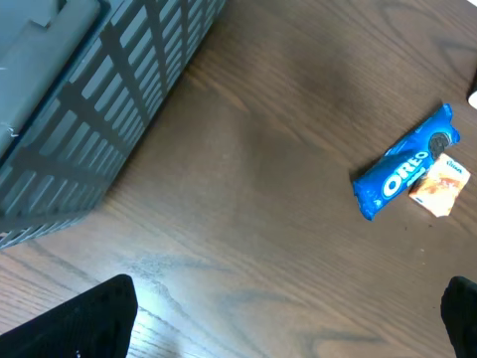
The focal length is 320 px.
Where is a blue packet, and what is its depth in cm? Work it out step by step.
Location: (407, 160)
Edge pixels: (394, 146), (420, 176)
Apparent size = sqrt((420 - 394)**2 + (176 - 146)**2) = 40 px
Actual size ~ 5.4 cm
Depth = focal length * actual size / apparent size = 320 * 5.4 / 40 = 43.2 cm
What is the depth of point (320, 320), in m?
0.396
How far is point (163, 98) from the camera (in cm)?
36.2
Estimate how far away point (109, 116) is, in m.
0.227
